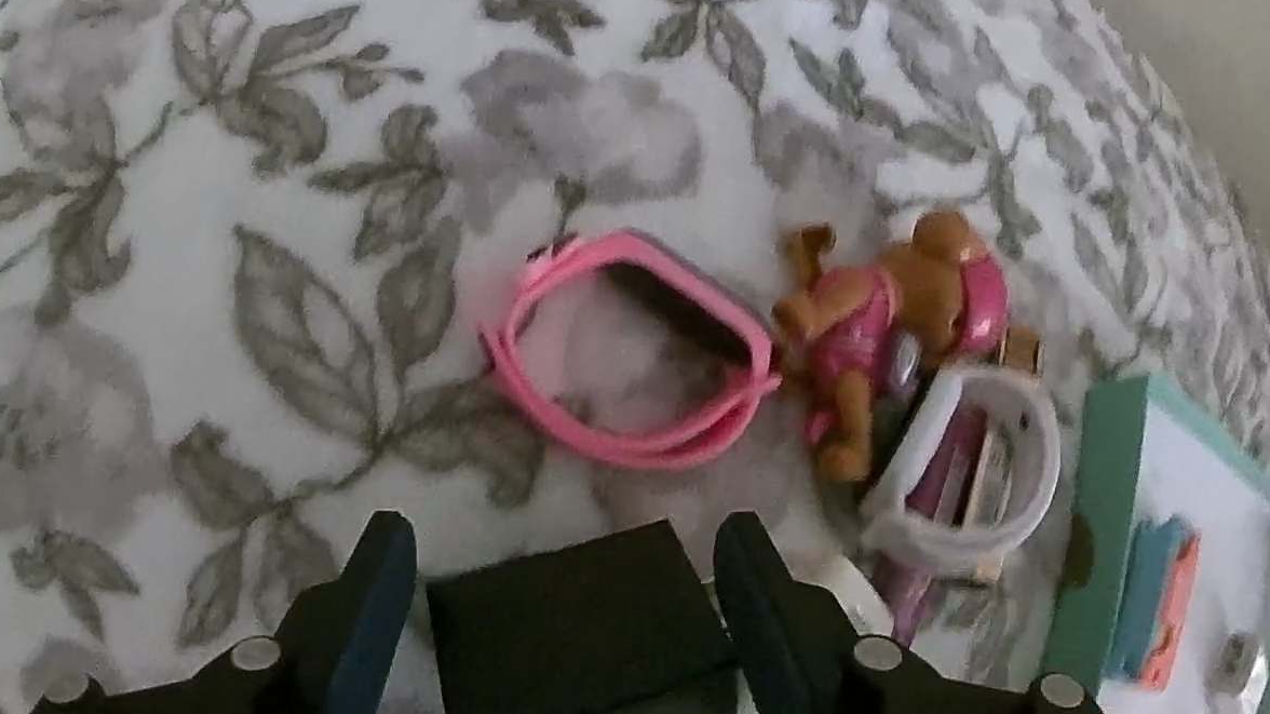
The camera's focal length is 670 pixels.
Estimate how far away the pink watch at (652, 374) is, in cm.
15.3
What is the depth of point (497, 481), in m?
0.148
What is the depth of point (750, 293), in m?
0.172
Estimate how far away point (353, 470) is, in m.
0.142
